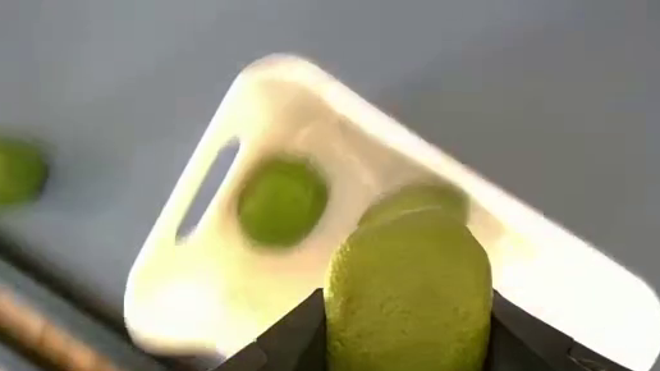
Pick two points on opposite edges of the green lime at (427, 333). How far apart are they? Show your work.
Actual span: about 3.3 cm
Edges: (326, 337), (488, 331)
Span in the image = sqrt((488 - 326)^2 + (337 - 331)^2) = 162 px
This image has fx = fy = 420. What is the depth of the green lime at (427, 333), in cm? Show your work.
Depth = focal length * actual span / span in the image = 420 * 3.3 / 162 = 8.6 cm
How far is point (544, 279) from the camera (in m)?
0.239
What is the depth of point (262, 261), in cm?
25.9
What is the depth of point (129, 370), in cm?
27.1
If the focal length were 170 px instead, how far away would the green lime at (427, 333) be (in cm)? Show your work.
Depth = focal length * actual span / span in the image = 170 * 3.3 / 162 = 3.5 cm
